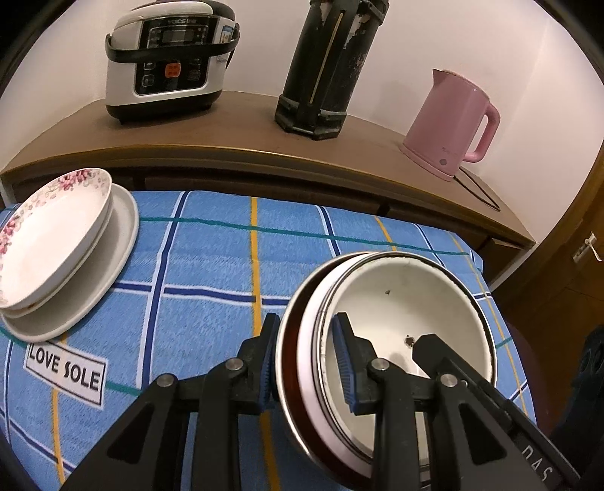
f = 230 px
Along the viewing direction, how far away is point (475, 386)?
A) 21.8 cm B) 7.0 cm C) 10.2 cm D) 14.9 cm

B)

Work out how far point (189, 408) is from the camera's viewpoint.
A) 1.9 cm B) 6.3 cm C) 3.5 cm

B)

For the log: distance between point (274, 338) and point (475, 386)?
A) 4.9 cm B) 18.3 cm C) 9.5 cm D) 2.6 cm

C)

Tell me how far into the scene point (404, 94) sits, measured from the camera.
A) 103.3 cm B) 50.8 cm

B)

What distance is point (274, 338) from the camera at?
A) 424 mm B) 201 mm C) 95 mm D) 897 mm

C)

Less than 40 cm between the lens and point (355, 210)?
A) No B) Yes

B)

